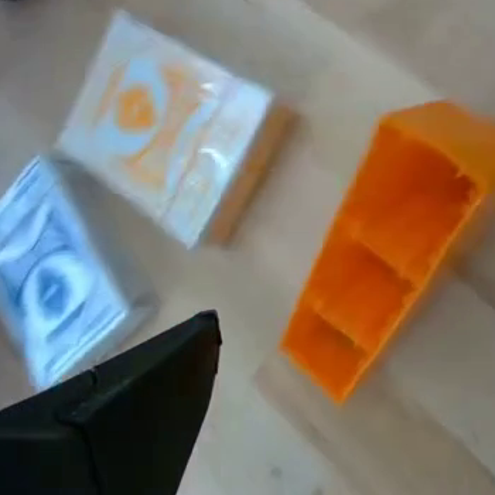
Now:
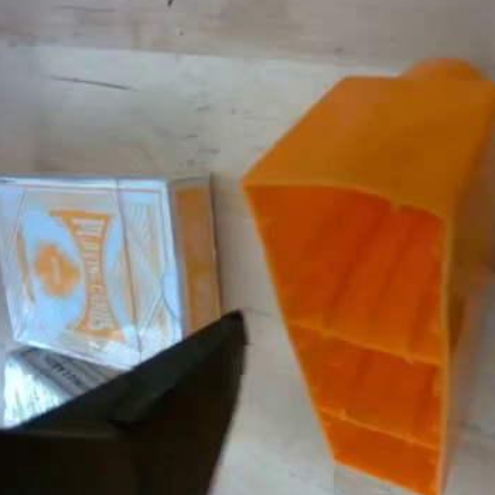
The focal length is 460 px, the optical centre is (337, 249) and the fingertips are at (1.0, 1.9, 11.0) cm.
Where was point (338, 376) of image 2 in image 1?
[338, 275]
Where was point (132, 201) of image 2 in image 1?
[236, 95]
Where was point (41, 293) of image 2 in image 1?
[111, 118]
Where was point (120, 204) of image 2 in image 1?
[225, 92]
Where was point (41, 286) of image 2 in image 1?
[115, 113]
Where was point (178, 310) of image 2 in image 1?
[223, 188]
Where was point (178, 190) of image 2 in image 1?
[275, 108]
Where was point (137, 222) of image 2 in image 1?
[231, 111]
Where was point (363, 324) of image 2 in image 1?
[386, 240]
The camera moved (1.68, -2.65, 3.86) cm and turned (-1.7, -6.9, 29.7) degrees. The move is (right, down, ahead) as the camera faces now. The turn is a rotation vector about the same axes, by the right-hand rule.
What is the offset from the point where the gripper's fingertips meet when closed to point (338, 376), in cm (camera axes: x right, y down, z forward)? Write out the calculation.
Match in image 1: (338, 275)
Lens distortion: small
With the camera's turn undone = (338, 275) rotated by (1.7, 6.9, -29.7) degrees = (401, 244)
Parallax in y = 244 − 376 = -132 px
Pixels from centre = 244 − 249 = -5 px
Depth = (focal length × move down − pixels from centre × move ahead) ÷ parallax = (460 × (-2.65) − (-5) × 3.86) ÷ (-132) = (-1219 − (-19.3)) ÷ (-132) = -1199.7 ÷ (-132) = 9.1 cm
Right of the camera = (x − centre x) × depth ÷ focal length = (338 − 337) × 9.1 ÷ 460 = 0.0 cm
Down from the camera = (y − centre y) × depth ÷ focal length = (376 − 249) × 9.1 ÷ 460 = 2.5 cm
From the fingertips = (right, down, depth) − fingertips = (0.0, 2.5, 9.1) − (1.0, 1.9, 11.0) = (-1.0, 0.6, -1.9) cm
If I closed now, would that point be between the fingertips? yes
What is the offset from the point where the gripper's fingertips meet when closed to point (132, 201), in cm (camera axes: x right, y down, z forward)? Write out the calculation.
Match in image 1: (236, 95)
Lens distortion: small
With the camera's turn undone = (236, 95) rotated by (1.7, 6.9, -29.7) degrees = (225, 140)
Parallax in x = 225 − 132 = 93 px
Pixels from centre = 225 − 337 = -112 px
Depth = (focal length × move right − pixels from centre × move ahead) ÷ parallax = (460 × 1.68 − (-112) × 3.86) ÷ 93 = (772.8 − (-432.32)) ÷ 93 = 1205.12 ÷ 93 = 13.0 cm
Right of the camera = (x − centre x) × depth ÷ focal length = (132 − 337) × 13.0 ÷ 460 = -5.8 cm
Down from the camera = (y − centre y) × depth ÷ focal length = (201 − 249) × 13.0 ÷ 460 = -1.4 cm
From the fingertips = (right, down, depth) − fingertips = (-5.8, -1.4, 13.0) − (1.0, 1.9, 11.0) = (-6.8, -3.3, 2.0) cm
If I closed now, would that point be between the fingertips? no
